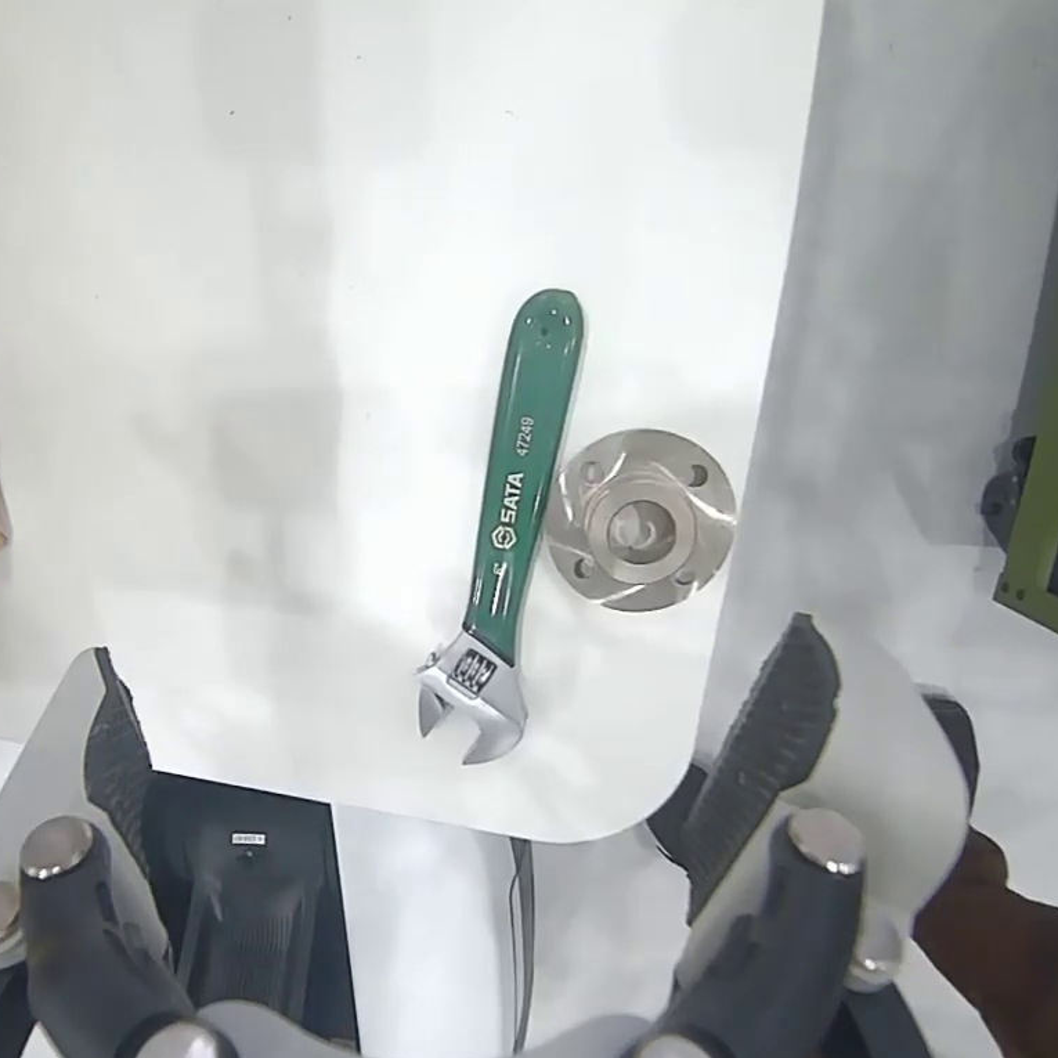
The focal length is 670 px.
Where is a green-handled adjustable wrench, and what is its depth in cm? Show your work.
Position in the image: (470, 675)
Opposite edges: (469, 715), (531, 298)
Apparent span = √((531 − 469)² + (715 − 298)²) = 422 px
True span ≈ 13.6 cm
Distance = focal length × true span ÷ apparent span = 670 × 13.6 ÷ 422 = 21.6 cm
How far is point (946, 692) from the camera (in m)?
0.78
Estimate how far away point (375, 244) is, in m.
0.20
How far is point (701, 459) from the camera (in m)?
0.20
